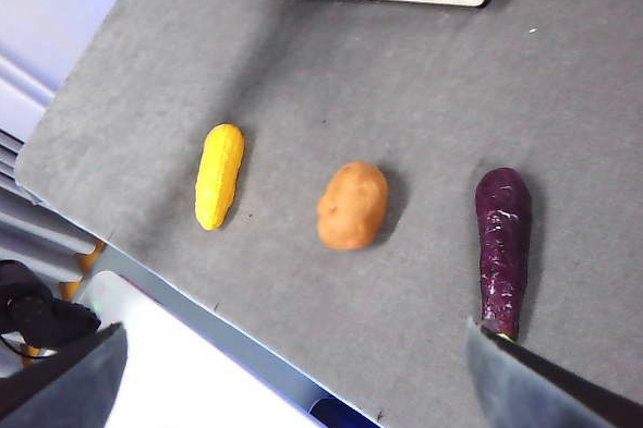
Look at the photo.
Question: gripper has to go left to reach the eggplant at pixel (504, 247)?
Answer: Nope

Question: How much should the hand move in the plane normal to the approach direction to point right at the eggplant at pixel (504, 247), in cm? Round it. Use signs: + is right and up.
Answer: 16, -8

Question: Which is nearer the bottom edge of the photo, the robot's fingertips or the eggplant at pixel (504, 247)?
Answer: The robot's fingertips

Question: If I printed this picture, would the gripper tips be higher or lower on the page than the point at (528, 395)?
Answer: Higher

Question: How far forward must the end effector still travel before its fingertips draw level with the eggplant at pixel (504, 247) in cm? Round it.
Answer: 25

